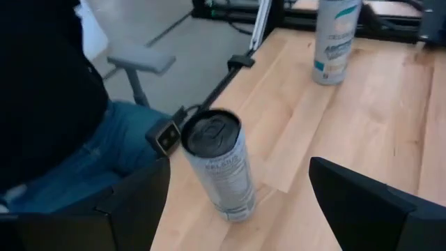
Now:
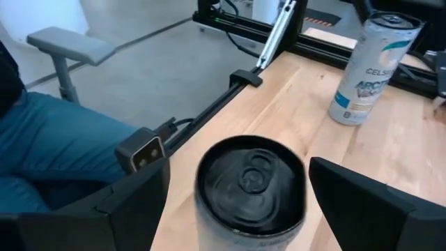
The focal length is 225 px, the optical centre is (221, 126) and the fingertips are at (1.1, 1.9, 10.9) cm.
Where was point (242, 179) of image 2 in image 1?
[206, 133]
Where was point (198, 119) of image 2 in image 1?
[204, 104]
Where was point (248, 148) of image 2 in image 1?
[211, 116]
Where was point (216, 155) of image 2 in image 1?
[192, 125]
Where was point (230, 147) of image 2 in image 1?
[201, 117]
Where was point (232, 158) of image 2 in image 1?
[200, 123]
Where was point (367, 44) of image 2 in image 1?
[323, 15]
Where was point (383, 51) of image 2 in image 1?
[336, 19]
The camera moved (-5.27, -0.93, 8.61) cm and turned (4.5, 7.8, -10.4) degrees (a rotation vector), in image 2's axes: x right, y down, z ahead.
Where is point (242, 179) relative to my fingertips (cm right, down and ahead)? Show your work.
In image 1: (206, 133)
Lens distortion: small
Corrected for the turn = (206, 133) rotated by (-4.5, -7.8, 10.4) degrees = (172, 145)
Parallax in x = 172 - 242 = -70 px
Pixels from centre = 172 - 221 = -49 px
Depth = (focal length * move right - pixels from centre * move ahead) / parallax = (225 * (-5.27) - (-49) * 8.61) / (-70) = (-1185.75 - (-421.89)) / (-70) = -763.86 / (-70) = 10.9 cm
Right of the camera = (x - centre x) * depth / focal length = (242 - 221) * 10.9 / 225 = 1.0 cm
Down from the camera = (y - centre y) * depth / focal length = (179 - 126) * 10.9 / 225 = 2.6 cm
From the fingertips = (right, down, depth) - fingertips = (1.0, 2.6, 10.9) - (1.1, 1.9, 10.9) = (-0.1, 0.7, 0.0) cm
Between the fingers? yes
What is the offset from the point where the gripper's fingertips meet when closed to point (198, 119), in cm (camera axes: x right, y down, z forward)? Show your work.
In image 1: (204, 104)
Lens distortion: small
Corrected for the turn = (204, 104) rotated by (-4.5, -7.8, 10.4) degrees = (176, 116)
Parallax in x = 176 - 198 = -22 px
Pixels from centre = 176 - 221 = -45 px
Depth = (focal length * move right - pixels from centre * move ahead) / parallax = (225 * (-5.27) - (-45) * 8.61) / (-22) = (-1185.75 - (-387.45)) / (-22) = -798.3 / (-22) = 36.3 cm
Right of the camera = (x - centre x) * depth / focal length = (198 - 221) * 36.3 / 225 = -3.7 cm
Down from the camera = (y - centre y) * depth / focal length = (119 - 126) * 36.3 / 225 = -1.1 cm
From the fingertips = (right, down, depth) - fingertips = (-3.7, -1.1, 36.3) - (1.1, 1.9, 10.9) = (-4.8, -3.0, 25.4) cm
Between the fingers? no
